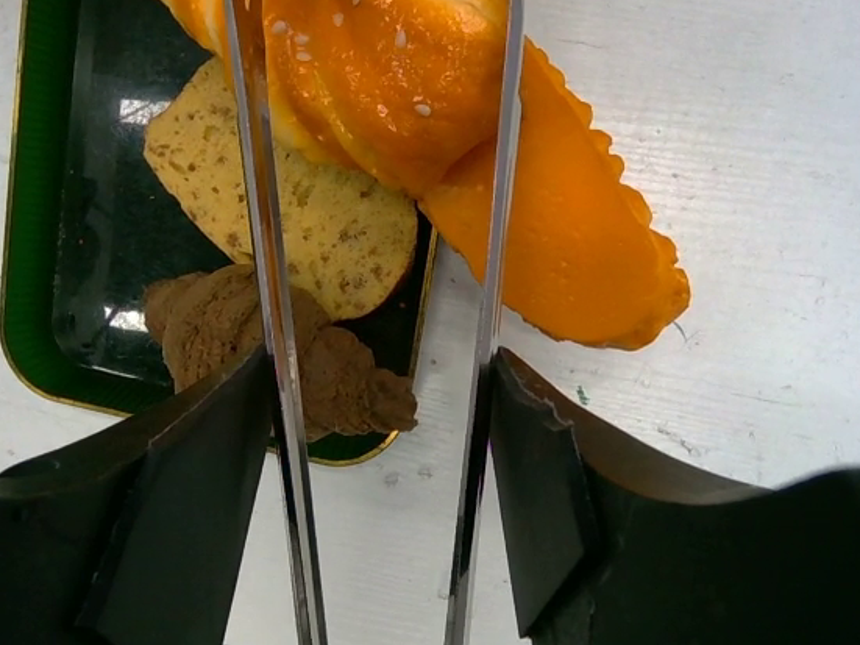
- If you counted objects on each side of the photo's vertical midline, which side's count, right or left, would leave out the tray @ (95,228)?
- right
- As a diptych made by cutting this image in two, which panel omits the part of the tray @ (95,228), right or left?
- right
